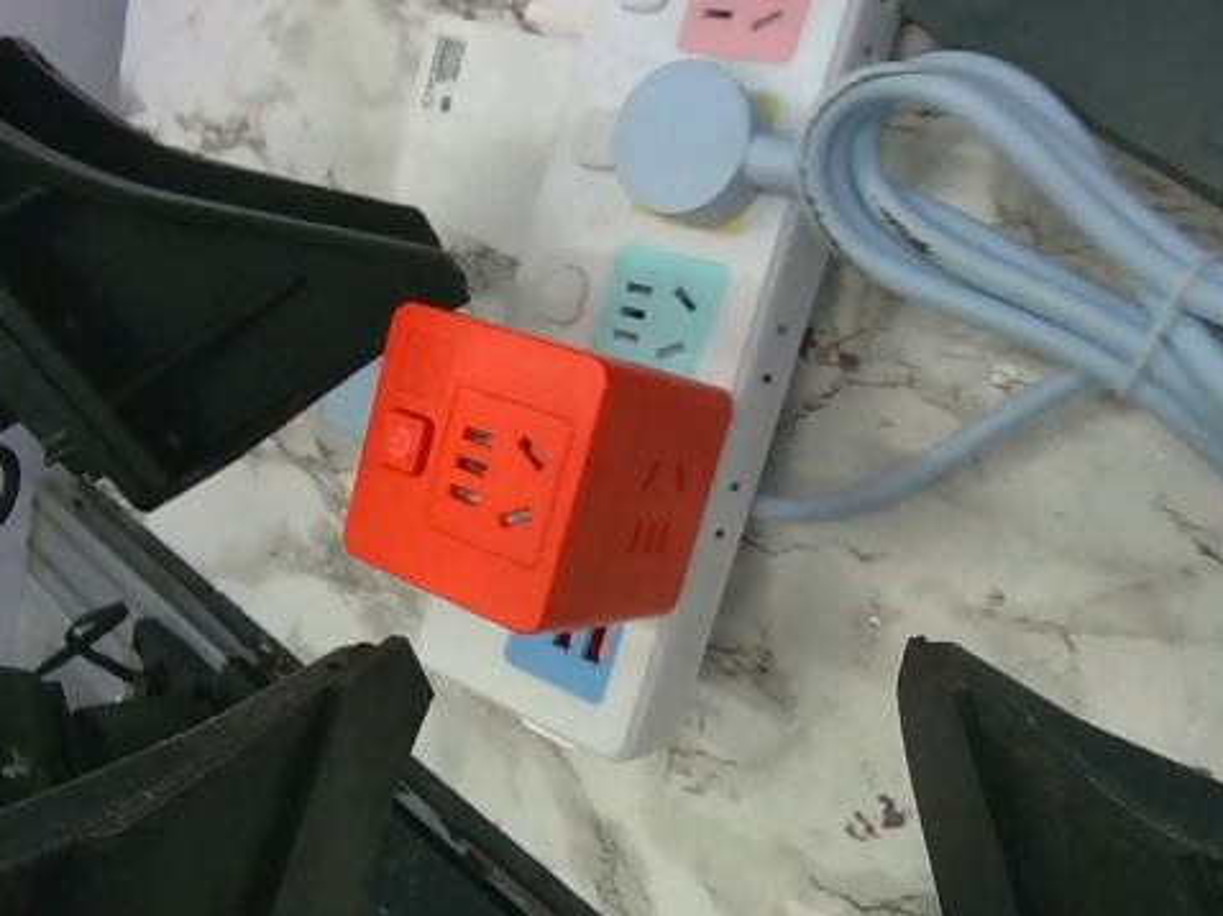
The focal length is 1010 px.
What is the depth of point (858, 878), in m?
0.285
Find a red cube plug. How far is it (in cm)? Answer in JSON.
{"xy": [536, 492], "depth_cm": 20.2}
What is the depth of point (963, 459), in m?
0.246
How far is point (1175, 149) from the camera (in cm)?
20.1
